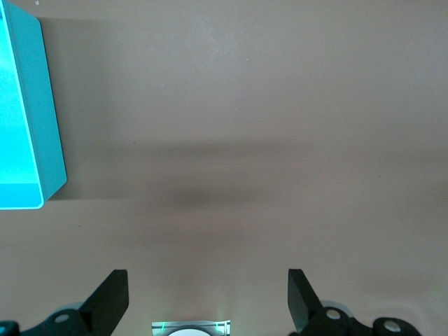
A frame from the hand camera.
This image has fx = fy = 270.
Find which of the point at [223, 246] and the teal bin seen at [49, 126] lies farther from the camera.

point at [223, 246]

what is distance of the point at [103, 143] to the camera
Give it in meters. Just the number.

0.533

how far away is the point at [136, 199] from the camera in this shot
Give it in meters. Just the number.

0.573

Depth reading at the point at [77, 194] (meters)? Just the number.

0.562

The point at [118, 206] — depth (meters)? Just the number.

0.576

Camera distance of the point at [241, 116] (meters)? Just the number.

0.535

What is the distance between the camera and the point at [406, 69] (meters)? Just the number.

0.526

